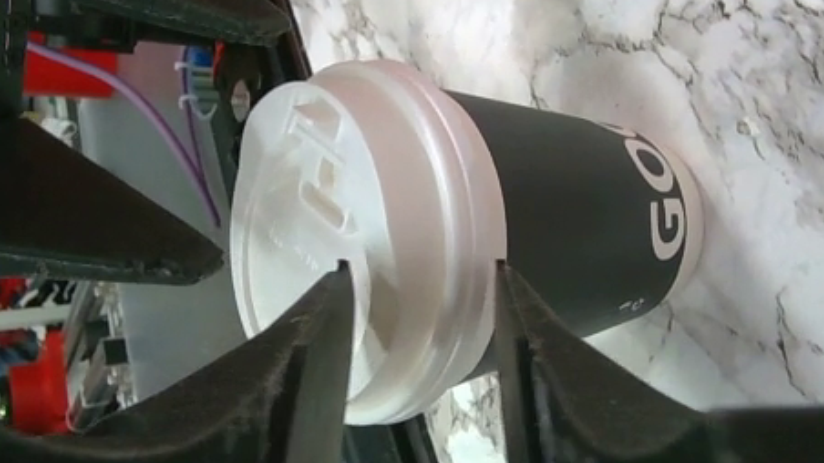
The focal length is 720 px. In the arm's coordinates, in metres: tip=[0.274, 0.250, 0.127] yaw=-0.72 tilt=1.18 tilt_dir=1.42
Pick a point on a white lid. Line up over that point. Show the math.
White lid: pixel (367, 172)
Going straight down, the gripper lands at: (422, 289)
Gap right in the picture ≈ -0.005 m
Gap up in the picture ≈ 0.024 m
Picture right, in the arm's axes = (cos(yaw), sin(yaw)) = (cos(-0.72), sin(-0.72)) = (0.752, -0.659)
Picture up, in the arm's axes = (-sin(yaw), cos(yaw)) = (0.659, 0.752)
Move = gap right · picture right + gap up · picture up = -0.005 · (0.752, -0.659) + 0.024 · (0.659, 0.752) = (0.012, 0.021) m
Goal = tip + move = (0.274, 0.250) + (0.012, 0.021) = (0.286, 0.271) m
Distance to move = √(0.012² + 0.021²) = 0.024 m
Lined up already (within 0.02 m)? 0.024 ≥ 0.02, so no
